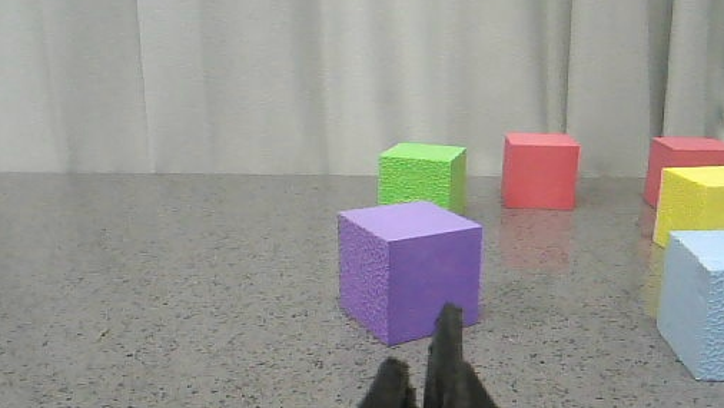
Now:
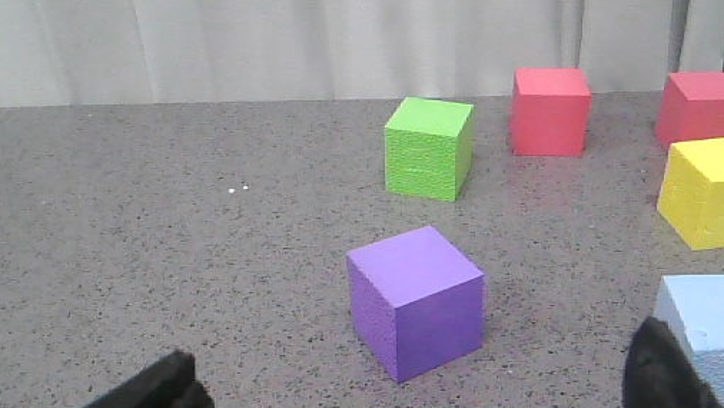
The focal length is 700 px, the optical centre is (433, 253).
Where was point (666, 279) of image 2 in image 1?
[672, 235]
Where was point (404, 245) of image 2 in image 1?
[398, 210]
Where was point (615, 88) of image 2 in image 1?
[602, 171]
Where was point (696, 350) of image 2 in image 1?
[712, 271]
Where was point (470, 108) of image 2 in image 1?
[464, 148]
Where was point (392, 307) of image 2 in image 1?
[385, 242]
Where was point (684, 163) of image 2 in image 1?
[677, 179]
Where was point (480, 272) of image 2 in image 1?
[478, 224]
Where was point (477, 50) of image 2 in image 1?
[468, 131]
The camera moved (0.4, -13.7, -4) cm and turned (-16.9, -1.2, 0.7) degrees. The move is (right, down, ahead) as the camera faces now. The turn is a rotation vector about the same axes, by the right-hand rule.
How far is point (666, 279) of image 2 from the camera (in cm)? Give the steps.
Same point in image 1: (672, 235)
Lens distortion: small
Corrected for the turn = (672, 235) rotated by (16.9, 1.2, -0.7) degrees = (701, 16)
Parallax in y = 16 - 279 = -263 px
Pixels from centre = 16 - 253 = -237 px
Depth = (focal length * move down - pixels from centre * move ahead) / parallax = (700 * (-13.7) - (-237) * (-4)) / (-263) = (-9590 - 948) / (-263) = -10538 / (-263) = 40.1 cm
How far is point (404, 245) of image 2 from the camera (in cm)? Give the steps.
Same point in image 1: (398, 210)
Lens distortion: small
Corrected for the turn = (398, 210) rotated by (16.9, 1.2, -0.7) degrees = (409, -7)
Parallax in y = -7 - 245 = -252 px
Pixels from centre = -7 - 253 = -260 px
Depth = (focal length * move down - pixels from centre * move ahead) / parallax = (700 * (-13.7) - (-260) * (-4)) / (-252) = (-9590 - 1040) / (-252) = -10630 / (-252) = 42.2 cm
